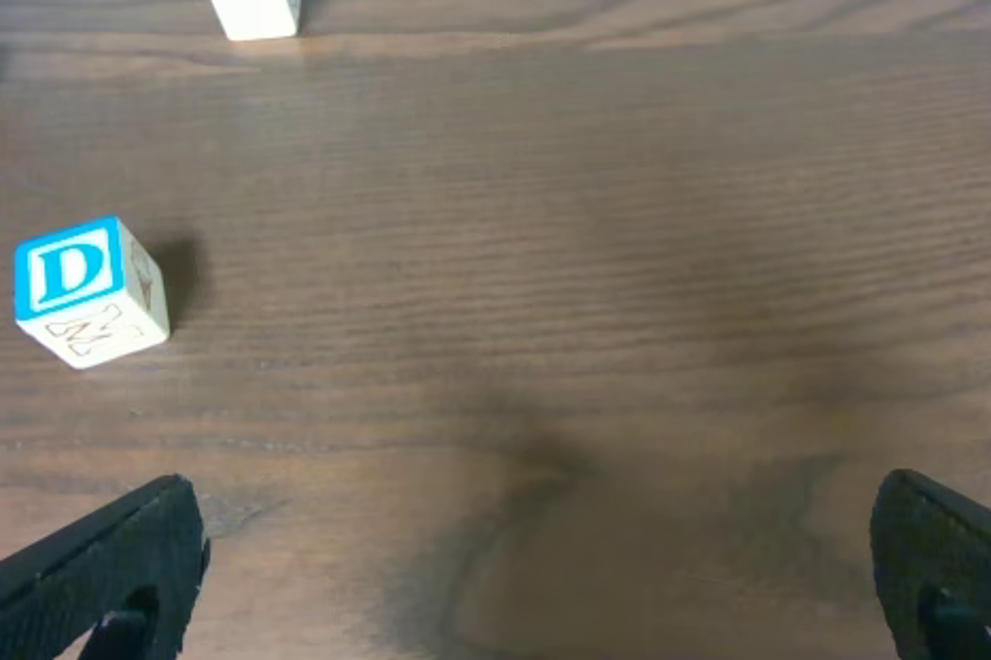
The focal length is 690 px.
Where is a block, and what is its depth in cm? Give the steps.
Location: (88, 274)
Opposite edges: (66, 230), (109, 359)
Size in pixels = √((109 - 66)² + (359 - 230)²) = 136 px
True size ≈ 4.1 cm
Depth = focal length · true size / size in pixels = 690 · 4.1 / 136 = 20.8 cm
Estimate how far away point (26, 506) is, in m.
0.190
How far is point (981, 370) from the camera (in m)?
0.210
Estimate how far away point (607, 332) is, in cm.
21.8
